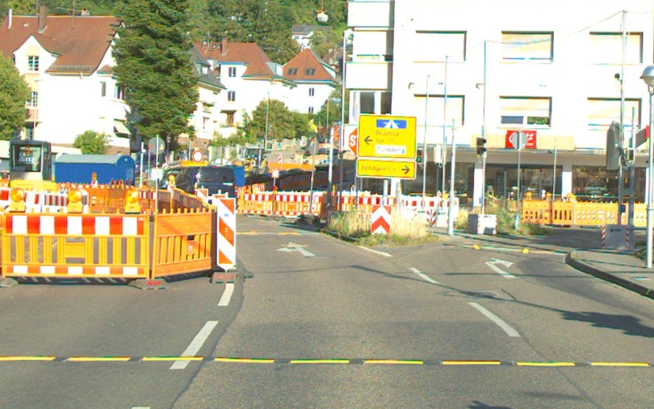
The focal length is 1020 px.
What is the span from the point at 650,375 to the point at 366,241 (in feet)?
59.7

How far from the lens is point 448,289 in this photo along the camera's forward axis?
1545cm

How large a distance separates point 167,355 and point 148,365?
61 cm

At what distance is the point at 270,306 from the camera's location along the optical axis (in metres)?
13.0

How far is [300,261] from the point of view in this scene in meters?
20.5

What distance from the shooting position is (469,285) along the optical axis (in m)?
16.1

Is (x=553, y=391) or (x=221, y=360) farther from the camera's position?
(x=221, y=360)

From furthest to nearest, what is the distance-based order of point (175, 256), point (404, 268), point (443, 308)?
1. point (404, 268)
2. point (175, 256)
3. point (443, 308)

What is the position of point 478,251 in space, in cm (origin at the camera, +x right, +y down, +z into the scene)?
(368, 108, 2443)

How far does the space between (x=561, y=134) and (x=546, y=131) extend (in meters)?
1.52

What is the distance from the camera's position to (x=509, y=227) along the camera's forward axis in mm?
33247

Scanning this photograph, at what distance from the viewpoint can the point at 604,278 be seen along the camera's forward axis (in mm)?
17854

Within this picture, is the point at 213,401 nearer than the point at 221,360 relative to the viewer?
Yes

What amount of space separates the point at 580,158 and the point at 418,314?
1465 inches

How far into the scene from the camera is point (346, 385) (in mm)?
7844

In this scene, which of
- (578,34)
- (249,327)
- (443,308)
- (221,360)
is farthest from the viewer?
(578,34)

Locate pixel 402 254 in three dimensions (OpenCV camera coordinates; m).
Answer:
(1.70, 1.07, 22.87)

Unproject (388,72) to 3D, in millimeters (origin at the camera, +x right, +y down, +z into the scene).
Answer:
(3058, -6295, 50512)

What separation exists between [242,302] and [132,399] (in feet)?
19.6

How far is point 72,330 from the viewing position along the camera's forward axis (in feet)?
35.6

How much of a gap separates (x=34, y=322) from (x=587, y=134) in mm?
39250

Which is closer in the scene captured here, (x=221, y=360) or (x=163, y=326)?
(x=221, y=360)

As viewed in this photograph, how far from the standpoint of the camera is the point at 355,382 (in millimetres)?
7994
